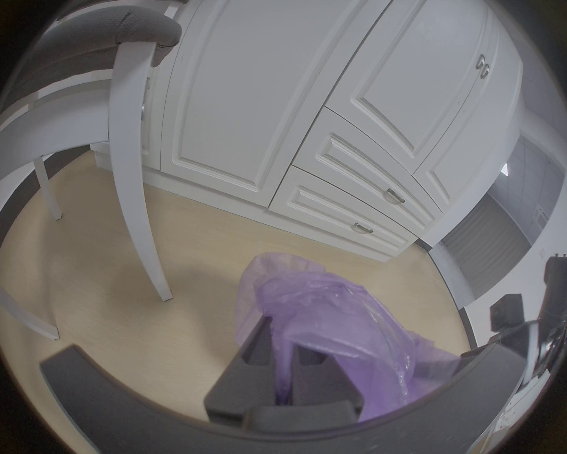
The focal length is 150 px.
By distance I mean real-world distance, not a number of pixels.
- Calculate the distance from the spot at (185,242) to the spot at (309,178).
- They're about 0.420 meters apart.
- Distance of the spot at (206,331) from the lens?
- 0.278 meters, roughly.
- How far off is the spot at (183,273) from whoever took this picture?
- Estimated at 0.342 meters.
